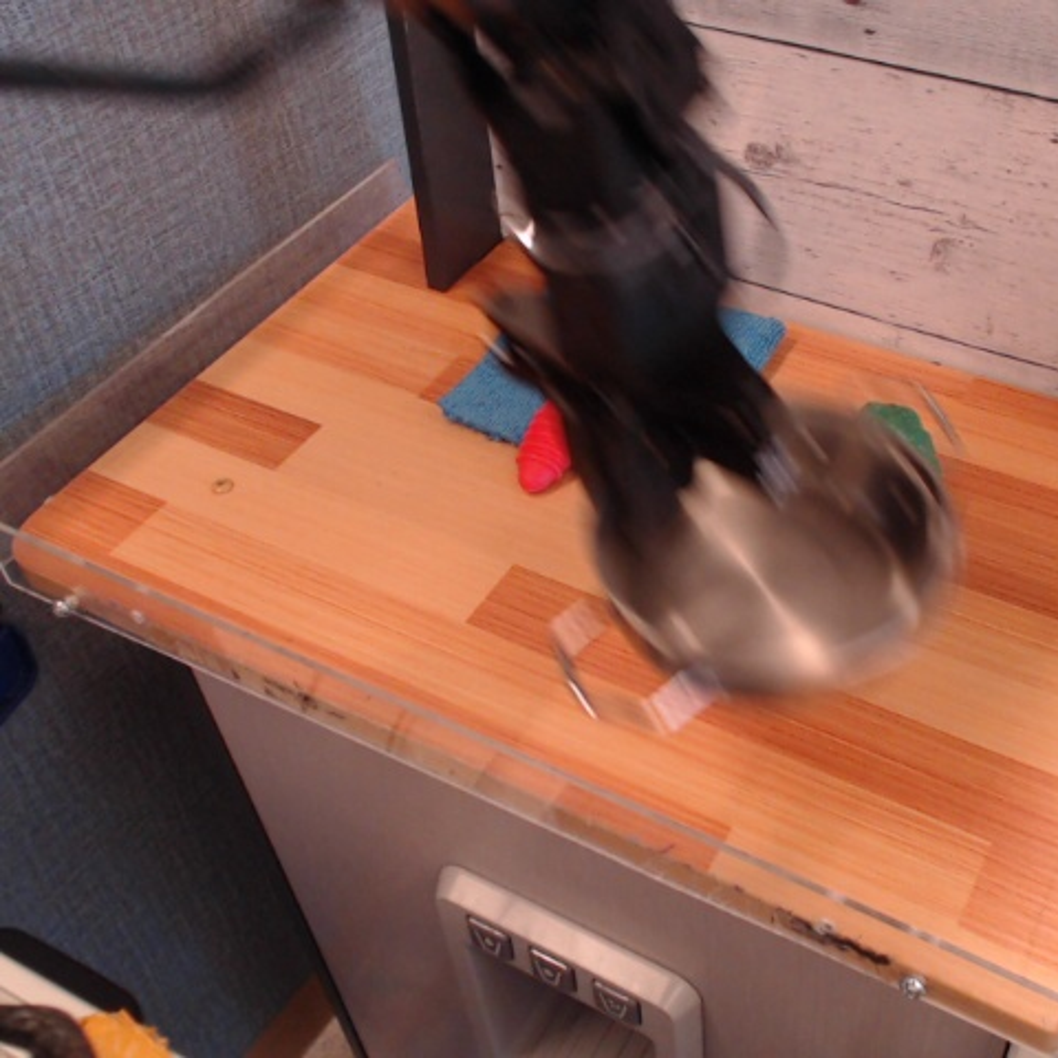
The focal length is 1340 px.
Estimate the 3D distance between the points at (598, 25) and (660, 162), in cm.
4.2
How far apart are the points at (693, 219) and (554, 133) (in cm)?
5.0
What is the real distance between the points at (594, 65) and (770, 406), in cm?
9.1
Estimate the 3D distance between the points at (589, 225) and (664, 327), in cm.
3.9
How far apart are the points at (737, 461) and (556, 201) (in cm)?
8.2
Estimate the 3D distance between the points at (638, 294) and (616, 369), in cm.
2.3
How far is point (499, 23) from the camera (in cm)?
26.6
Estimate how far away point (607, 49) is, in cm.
30.8
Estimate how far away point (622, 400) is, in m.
0.37
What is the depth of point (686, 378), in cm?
34.7
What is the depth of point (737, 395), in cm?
33.9
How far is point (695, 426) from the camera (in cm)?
36.0
